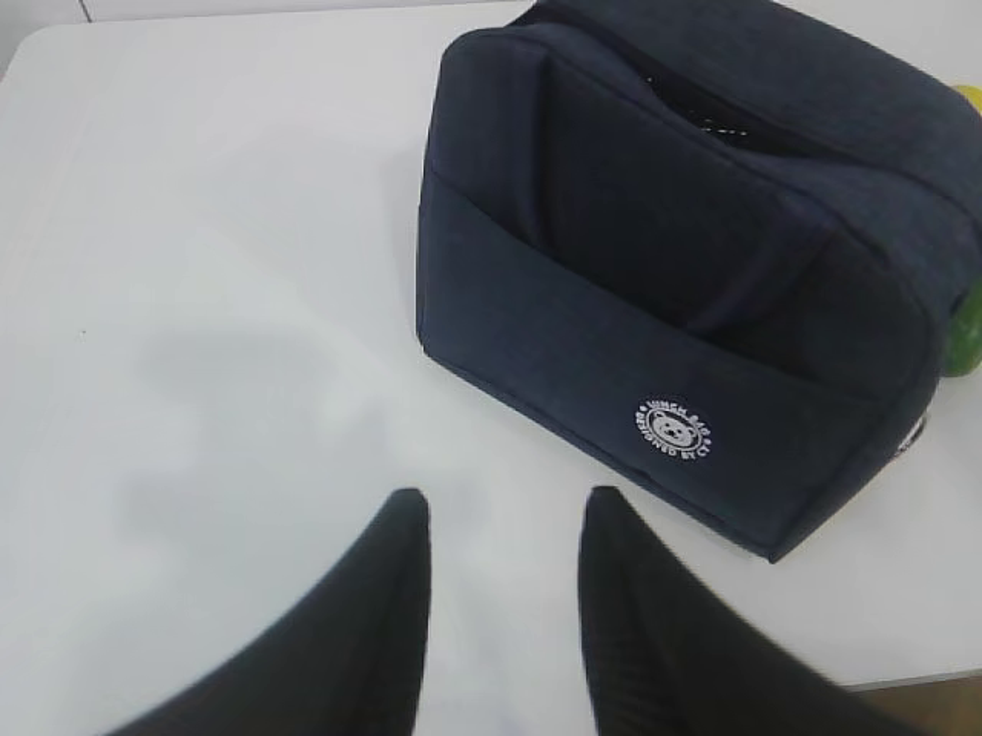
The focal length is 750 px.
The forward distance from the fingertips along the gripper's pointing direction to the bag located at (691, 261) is 74 millimeters.
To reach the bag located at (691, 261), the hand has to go right.
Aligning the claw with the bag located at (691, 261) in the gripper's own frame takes 44 millimeters to the right and 30 millimeters up.
